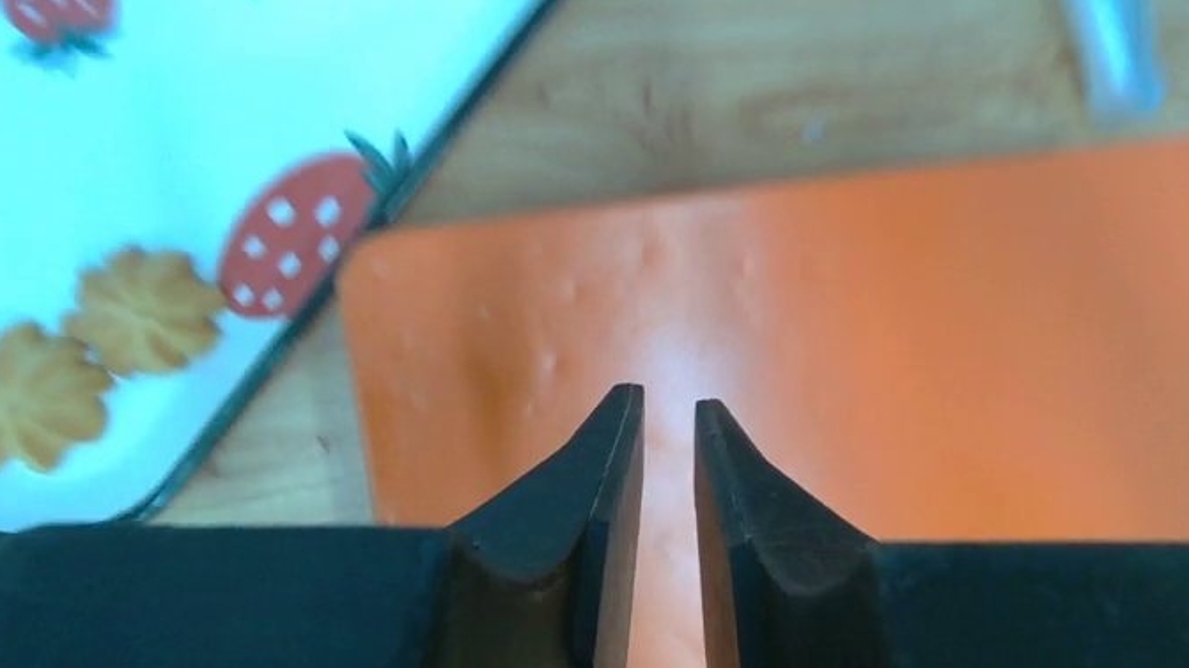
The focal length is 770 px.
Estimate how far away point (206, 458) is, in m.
0.251
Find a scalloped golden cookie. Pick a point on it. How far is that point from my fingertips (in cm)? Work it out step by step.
Where the fingertips would meet: at (665, 411), depth ≈ 14.9 cm
Scalloped golden cookie: at (146, 303), depth ≈ 24.8 cm
Ahead = object depth − fingertip depth = 24.8 − 14.9 = 9.9 cm
Right of the fingertips ≈ -17.1 cm
Down from the fingertips ≈ -2.3 cm
Total distance = √(ahead² + right² + down²) = √(9.9² + (-17.1)² + (-2.3)²) = 19.9 cm
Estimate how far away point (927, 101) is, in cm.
33.0
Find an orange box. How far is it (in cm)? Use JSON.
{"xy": [955, 326], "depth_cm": 25.3}
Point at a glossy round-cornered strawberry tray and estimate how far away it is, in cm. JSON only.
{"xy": [188, 94], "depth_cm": 25.3}
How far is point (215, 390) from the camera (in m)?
0.252
